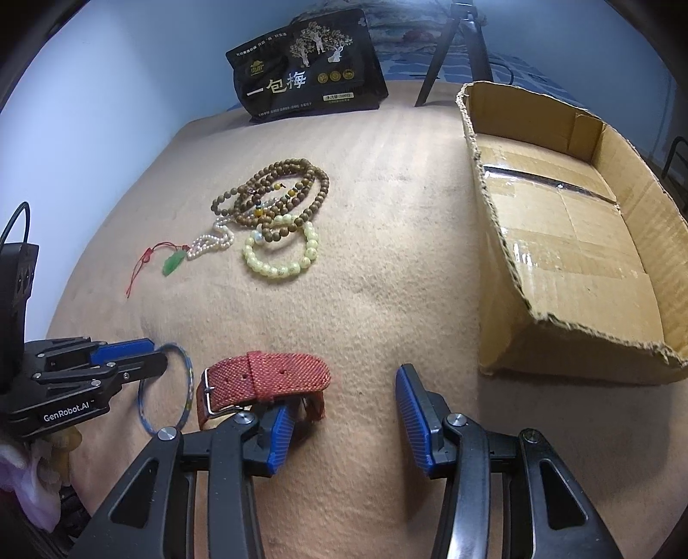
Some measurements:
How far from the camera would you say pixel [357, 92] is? The depth is 28.6 centimetres.
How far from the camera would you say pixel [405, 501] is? The depth is 9.1 centimetres.
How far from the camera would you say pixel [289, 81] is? The depth is 29.9 centimetres.
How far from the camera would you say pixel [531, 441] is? The depth is 6.2 centimetres.
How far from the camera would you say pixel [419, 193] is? The depth is 18.4 centimetres.
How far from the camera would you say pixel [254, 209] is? The depth is 20.9 centimetres.
